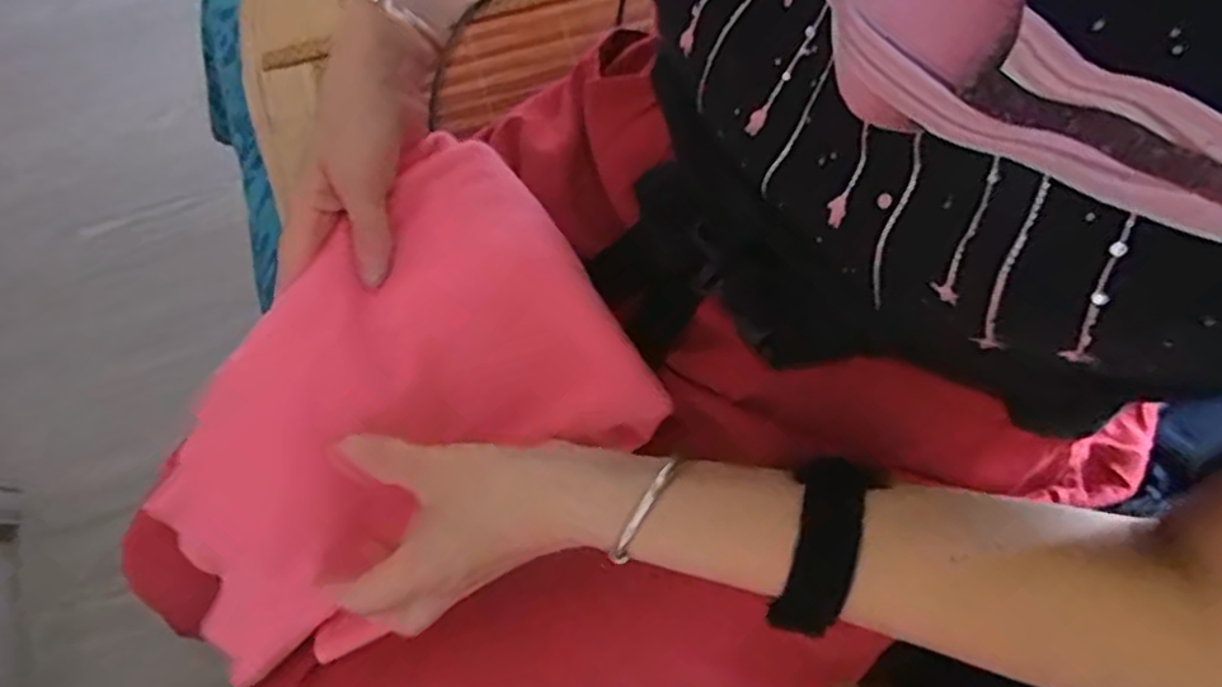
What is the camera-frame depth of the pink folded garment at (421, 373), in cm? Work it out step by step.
Opposite edges: (180, 562), (583, 266)
Actual size across the view ≈ 26.6 cm
Size in pixels = √((583 - 180)² + (562 - 266)²) = 500 px
Focal length ≈ 780 px
Depth = focal length × actual size / size in pixels = 780 × 26.6 / 500 = 41.5 cm
